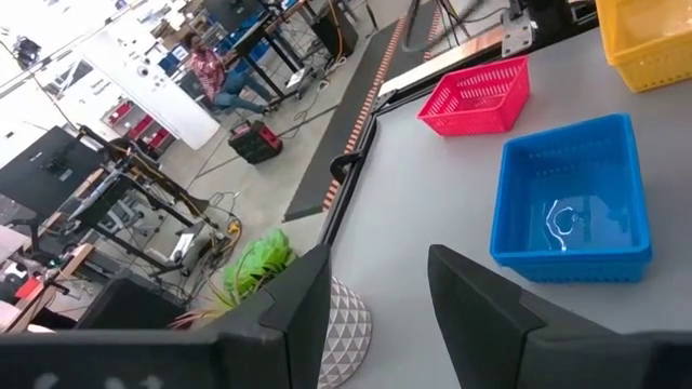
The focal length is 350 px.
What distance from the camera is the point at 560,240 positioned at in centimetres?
35.9

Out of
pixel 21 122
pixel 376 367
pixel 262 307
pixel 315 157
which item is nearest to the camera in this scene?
pixel 262 307

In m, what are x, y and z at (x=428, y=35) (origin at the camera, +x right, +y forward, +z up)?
(0.654, 2.861, 1.337)

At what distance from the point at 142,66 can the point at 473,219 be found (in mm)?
5062

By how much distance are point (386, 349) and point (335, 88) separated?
11.276 ft

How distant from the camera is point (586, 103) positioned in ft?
1.500

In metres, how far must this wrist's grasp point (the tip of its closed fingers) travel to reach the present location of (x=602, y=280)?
0.298

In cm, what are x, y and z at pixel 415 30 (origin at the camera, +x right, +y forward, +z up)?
(59.3, 309.8, 148.6)

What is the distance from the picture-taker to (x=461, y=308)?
0.266 ft

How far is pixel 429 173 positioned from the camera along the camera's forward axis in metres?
0.569

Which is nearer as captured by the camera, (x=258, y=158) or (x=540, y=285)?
(x=540, y=285)

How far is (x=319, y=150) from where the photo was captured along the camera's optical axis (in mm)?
2885

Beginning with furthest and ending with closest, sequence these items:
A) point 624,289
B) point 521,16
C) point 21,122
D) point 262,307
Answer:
point 21,122, point 521,16, point 624,289, point 262,307

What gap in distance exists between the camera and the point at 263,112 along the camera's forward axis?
4314mm

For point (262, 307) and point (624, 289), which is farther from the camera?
point (624, 289)

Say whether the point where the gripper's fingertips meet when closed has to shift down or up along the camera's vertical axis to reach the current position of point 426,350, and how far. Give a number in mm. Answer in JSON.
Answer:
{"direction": "down", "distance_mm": 150}

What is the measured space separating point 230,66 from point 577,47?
394.0 cm

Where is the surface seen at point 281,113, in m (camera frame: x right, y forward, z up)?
(-0.808, 4.199, 1.006)

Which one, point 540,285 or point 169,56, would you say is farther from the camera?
point 169,56

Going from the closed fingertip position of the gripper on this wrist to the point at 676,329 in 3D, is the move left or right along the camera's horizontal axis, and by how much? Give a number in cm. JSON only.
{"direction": "right", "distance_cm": 24.3}

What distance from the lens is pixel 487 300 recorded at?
0.069 meters

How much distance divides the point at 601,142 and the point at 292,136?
10.809 feet

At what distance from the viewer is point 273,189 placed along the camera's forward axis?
117.82 inches

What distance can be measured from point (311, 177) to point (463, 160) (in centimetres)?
217.3

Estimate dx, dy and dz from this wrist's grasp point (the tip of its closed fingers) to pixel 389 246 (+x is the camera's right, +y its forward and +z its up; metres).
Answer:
(0.050, 0.410, -0.054)

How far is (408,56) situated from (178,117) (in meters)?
3.311

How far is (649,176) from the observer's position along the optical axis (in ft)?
1.147
